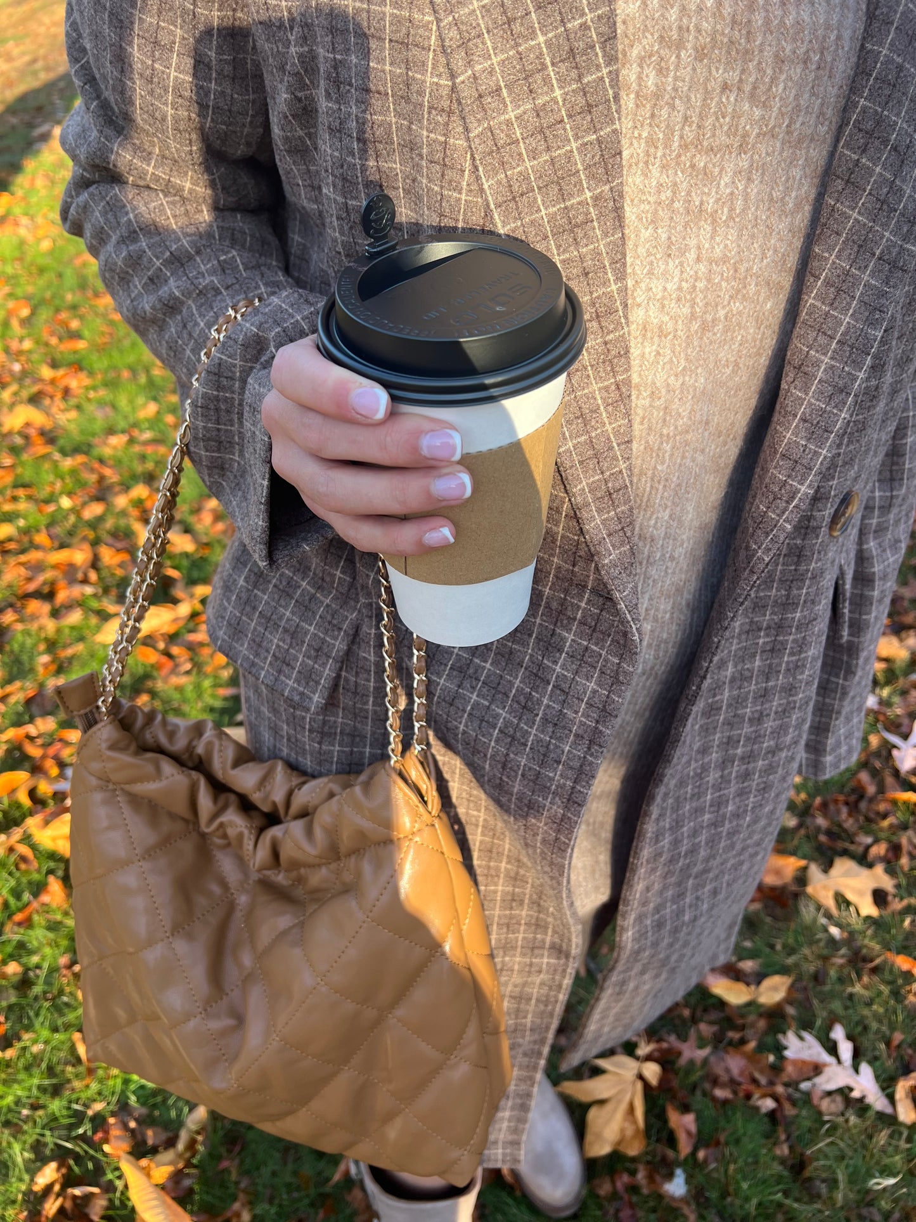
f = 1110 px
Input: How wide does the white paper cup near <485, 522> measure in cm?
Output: About 7.3 centimetres.
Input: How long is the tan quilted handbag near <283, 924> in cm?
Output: About 30.5 centimetres, I think.
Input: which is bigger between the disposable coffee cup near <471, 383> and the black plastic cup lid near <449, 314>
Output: The disposable coffee cup is bigger in reality.
